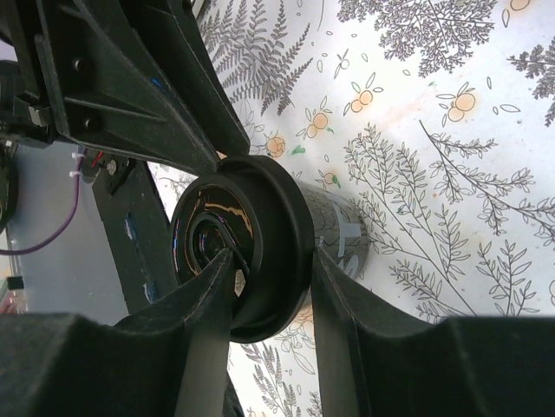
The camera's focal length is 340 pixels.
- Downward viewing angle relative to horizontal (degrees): 50°
